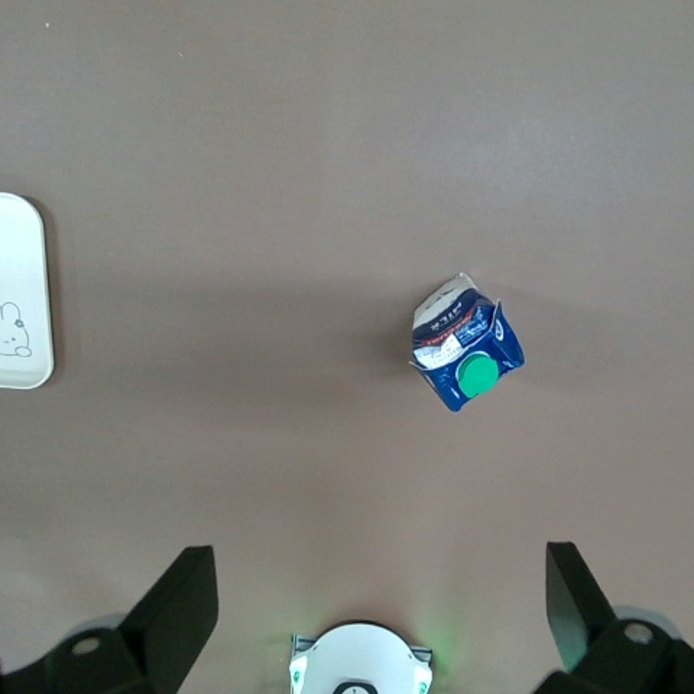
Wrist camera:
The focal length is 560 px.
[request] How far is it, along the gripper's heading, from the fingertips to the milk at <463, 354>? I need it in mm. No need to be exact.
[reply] 276
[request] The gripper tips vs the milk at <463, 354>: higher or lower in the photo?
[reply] lower
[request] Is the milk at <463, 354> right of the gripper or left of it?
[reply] right
